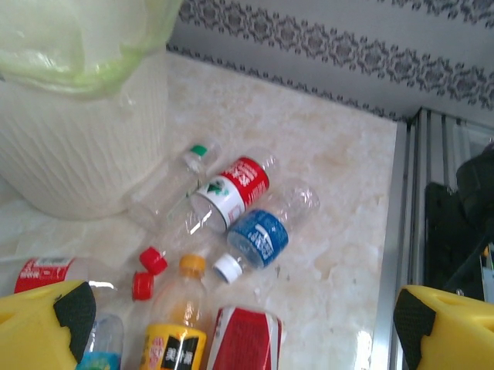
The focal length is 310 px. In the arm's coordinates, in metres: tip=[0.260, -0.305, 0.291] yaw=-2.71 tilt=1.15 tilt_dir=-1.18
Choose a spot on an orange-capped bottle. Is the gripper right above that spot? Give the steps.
Orange-capped bottle: at (181, 314)
Spot straight below the gripper: below the image
Gap right in the image ≈ -0.041 m
Gap up in the image ≈ 0.061 m
Image right, in the arm's axes = (cos(yaw), sin(yaw)) = (cos(-2.71), sin(-2.71)) = (-0.908, -0.418)
Image up, in the arm's axes = (-sin(yaw), cos(yaw)) = (0.418, -0.908)
Move = gap right × image right + gap up × image up = -0.041 × (-0.908, -0.418) + 0.061 × (0.418, -0.908) = (0.063, -0.038) m
New position = tip + move = (0.260, -0.305) + (0.063, -0.038) = (0.323, -0.343) m
Distance to move = √(0.063² + (-0.038)²) = 0.074 m
Lined up (within 0.02 m)? 0.074 ≥ 0.02, so no
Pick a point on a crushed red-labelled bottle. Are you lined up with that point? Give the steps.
Crushed red-labelled bottle: at (25, 274)
Spot straight below the gripper: below the image
Gap right in the image ≈ -0.198 m
Gap up in the image ≈ 0.090 m
Image right, in the arm's axes = (cos(yaw), sin(yaw)) = (cos(-2.71), sin(-2.71)) = (-0.908, -0.418)
Image up, in the arm's axes = (-sin(yaw), cos(yaw)) = (0.418, -0.908)
Move = gap right × image right + gap up × image up = -0.198 × (-0.908, -0.418) + 0.090 × (0.418, -0.908) = (0.217, 0.001) m
New position = tip + move = (0.260, -0.305) + (0.217, 0.001) = (0.477, -0.304) m
Distance to move = √(0.217² + 0.001²) = 0.217 m
Lined up (within 0.02 m)? 0.217 ≥ 0.02, so no
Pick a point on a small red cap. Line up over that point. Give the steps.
Small red cap: at (151, 260)
Spot straight below the gripper: below the image
Gap right in the image ≈ -0.082 m
Gap up in the image ≈ 0.121 m
Image right, in the arm's axes = (cos(yaw), sin(yaw)) = (cos(-2.71), sin(-2.71)) = (-0.908, -0.418)
Image up, in the arm's axes = (-sin(yaw), cos(yaw)) = (0.418, -0.908)
Move = gap right × image right + gap up × image up = -0.082 × (-0.908, -0.418) + 0.121 × (0.418, -0.908) = (0.125, -0.076) m
New position = tip + move = (0.260, -0.305) + (0.125, -0.076) = (0.385, -0.381) m
Distance to move = √(0.125² + (-0.076)²) = 0.146 m
Already lined up (within 0.02 m)? 0.146 ≥ 0.02, so no
